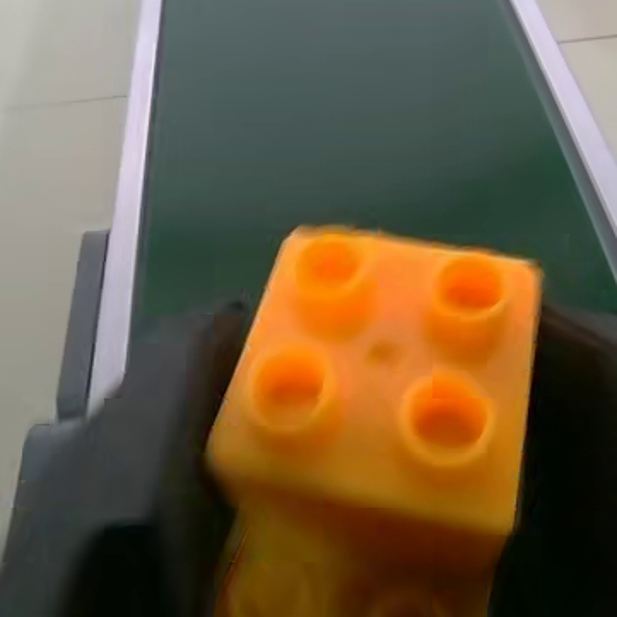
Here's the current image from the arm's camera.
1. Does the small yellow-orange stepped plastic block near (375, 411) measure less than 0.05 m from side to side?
Yes.
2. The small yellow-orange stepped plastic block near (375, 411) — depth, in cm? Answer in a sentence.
The distance from the camera to the small yellow-orange stepped plastic block near (375, 411) is 7.3 cm.
